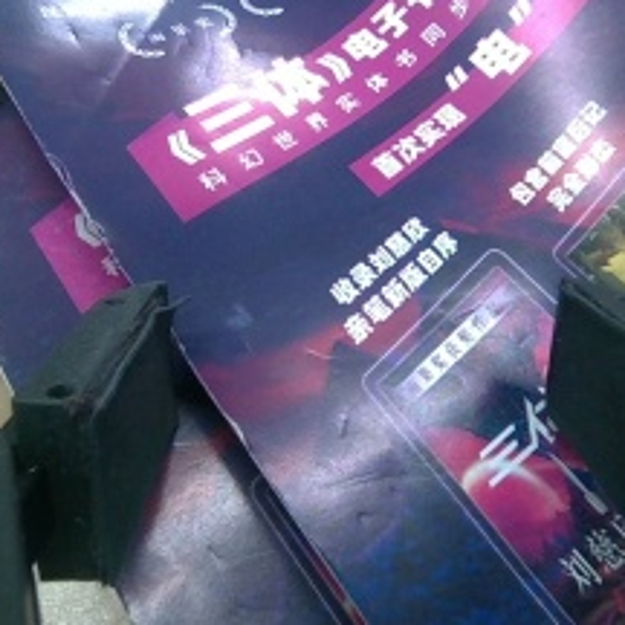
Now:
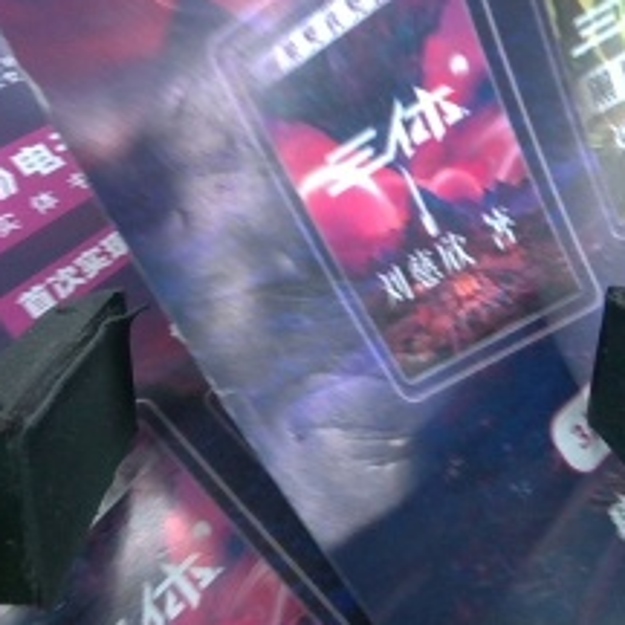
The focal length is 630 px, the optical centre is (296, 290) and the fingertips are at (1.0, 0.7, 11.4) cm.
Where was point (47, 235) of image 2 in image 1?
[385, 111]
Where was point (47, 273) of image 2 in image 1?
[391, 142]
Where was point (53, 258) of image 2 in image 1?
[394, 130]
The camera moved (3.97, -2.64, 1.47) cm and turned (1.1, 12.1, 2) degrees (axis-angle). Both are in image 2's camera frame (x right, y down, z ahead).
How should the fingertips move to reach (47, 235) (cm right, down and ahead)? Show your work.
Same point in image 1: (385, 111)
Lens distortion: small
With the camera's turn undone = (385, 111) rotated by (-1.1, -12.1, -2) degrees = (245, 124)
Shift in x = 245 − 47 = 198 px
Pixels from centre = 245 − 296 = -51 px
Depth = (focal length × move right − pixels from centre × move ahead) ÷ shift = (630 × 3.97 − (-51) × 1.47) ÷ 198 = (2501.1 − (-74.97)) ÷ 198 = 2576.07 ÷ 198 = 13.0 cm
Right of the camera = (x − centre x) × depth ÷ focal length = (47 − 296) × 13.0 ÷ 630 = -5.1 cm
Down from the camera = (y − centre y) × depth ÷ focal length = (235 − 290) × 13.0 ÷ 630 = -1.1 cm
Offset = (right, down, depth) − fingertips = (-5.1, -1.1, 13.0) − (1.0, 0.7, 11.4) = (-6.1, -1.8, 1.6) cm
Between the fingers? no
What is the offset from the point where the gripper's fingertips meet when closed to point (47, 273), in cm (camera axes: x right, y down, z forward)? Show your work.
Same point in image 1: (391, 142)
Lens distortion: small
With the camera's turn undone = (391, 142) rotated by (-1.1, -12.1, -2) degrees = (252, 155)
Shift in x = 252 − 47 = 205 px
Pixels from centre = 252 − 296 = -44 px
Depth = (focal length × move right − pixels from centre × move ahead) ÷ shift = (630 × 3.97 − (-44) × 1.47) ÷ 205 = (2501.1 − (-64.68)) ÷ 205 = 2565.78 ÷ 205 = 12.5 cm
Right of the camera = (x − centre x) × depth ÷ focal length = (47 − 296) × 12.5 ÷ 630 = -4.9 cm
Down from the camera = (y − centre y) × depth ÷ focal length = (273 − 290) × 12.5 ÷ 630 = -0.3 cm
Offset = (right, down, depth) − fingertips = (-4.9, -0.3, 12.5) − (1.0, 0.7, 11.4) = (-5.9, -1.0, 1.1) cm
Between the fingers? no
